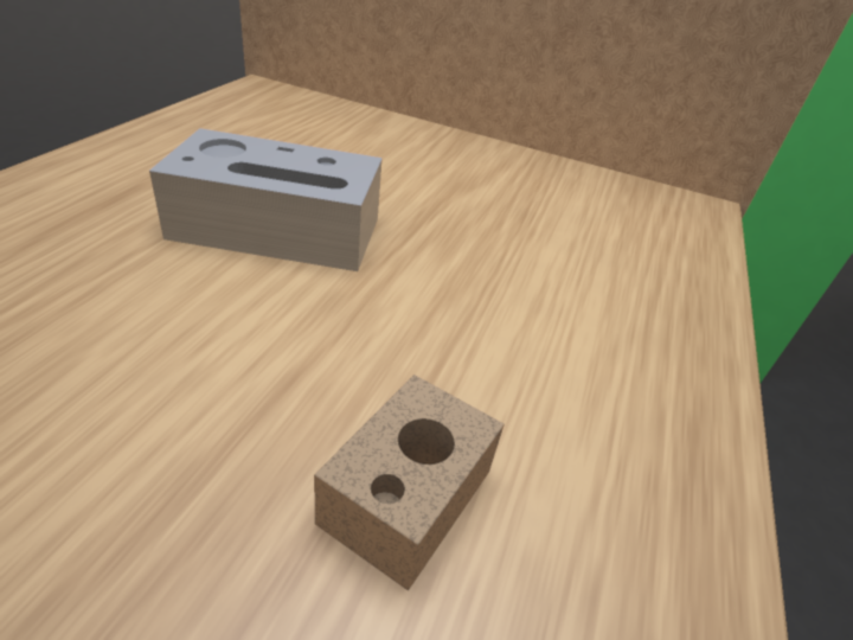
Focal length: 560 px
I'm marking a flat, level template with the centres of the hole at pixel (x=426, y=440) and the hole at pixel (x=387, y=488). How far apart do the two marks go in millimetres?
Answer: 38 mm
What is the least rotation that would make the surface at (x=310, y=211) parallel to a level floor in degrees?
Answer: 90°
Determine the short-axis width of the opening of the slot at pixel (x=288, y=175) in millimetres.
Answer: 24 mm
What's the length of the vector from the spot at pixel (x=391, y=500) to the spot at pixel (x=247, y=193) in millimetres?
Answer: 302 mm
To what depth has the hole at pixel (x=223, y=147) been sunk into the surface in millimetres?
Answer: 7 mm
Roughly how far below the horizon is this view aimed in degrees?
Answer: 39°
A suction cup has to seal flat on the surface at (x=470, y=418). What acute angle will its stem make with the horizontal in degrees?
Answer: 90°
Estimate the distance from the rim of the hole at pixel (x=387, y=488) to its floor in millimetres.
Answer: 17 mm
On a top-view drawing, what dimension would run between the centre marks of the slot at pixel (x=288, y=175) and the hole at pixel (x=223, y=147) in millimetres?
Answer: 80 mm
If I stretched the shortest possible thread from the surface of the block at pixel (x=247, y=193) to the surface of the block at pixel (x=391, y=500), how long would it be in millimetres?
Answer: 181 mm
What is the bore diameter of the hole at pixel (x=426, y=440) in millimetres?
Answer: 32 mm
